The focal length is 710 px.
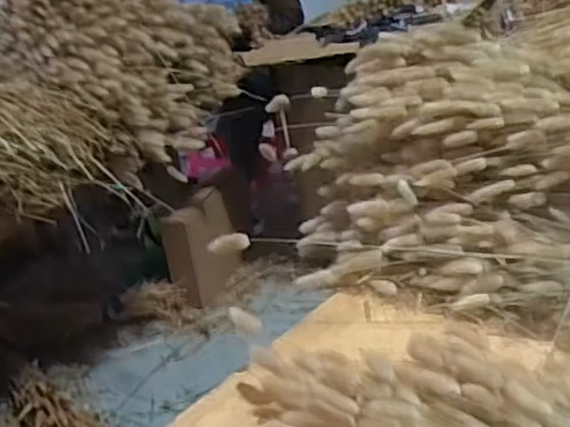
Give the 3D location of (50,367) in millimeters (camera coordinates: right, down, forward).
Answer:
(-561, 368, 1653)

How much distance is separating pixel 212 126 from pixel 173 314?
0.841m

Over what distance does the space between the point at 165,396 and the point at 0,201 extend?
0.716 m

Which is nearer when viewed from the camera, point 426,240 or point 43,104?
point 426,240

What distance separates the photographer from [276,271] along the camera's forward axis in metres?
2.018

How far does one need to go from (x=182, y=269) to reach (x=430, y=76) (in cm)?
106.8

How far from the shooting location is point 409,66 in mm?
973

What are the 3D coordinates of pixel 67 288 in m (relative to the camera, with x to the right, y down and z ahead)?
(-0.618, 0.215, 1.993)

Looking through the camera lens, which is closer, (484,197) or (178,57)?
(484,197)

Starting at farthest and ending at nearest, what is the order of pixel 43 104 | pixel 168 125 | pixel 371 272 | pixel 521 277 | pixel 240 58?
pixel 240 58 → pixel 168 125 → pixel 43 104 → pixel 371 272 → pixel 521 277

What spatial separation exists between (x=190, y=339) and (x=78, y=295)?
441 mm

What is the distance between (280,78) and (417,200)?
3.821ft

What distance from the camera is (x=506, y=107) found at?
82.8 cm

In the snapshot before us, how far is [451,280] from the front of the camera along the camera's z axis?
80.4 centimetres

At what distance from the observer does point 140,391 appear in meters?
1.605

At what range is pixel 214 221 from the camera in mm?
1937

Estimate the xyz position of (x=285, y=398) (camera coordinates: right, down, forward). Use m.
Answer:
(0.001, 0.179, 0.671)

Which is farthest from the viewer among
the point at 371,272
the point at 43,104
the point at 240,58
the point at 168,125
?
the point at 240,58

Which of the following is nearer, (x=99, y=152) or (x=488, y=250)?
(x=488, y=250)

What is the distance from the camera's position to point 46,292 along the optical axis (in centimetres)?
193.6

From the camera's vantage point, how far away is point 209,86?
1603 millimetres

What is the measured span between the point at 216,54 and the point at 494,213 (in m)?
0.961

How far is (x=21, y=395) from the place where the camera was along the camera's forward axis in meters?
1.425
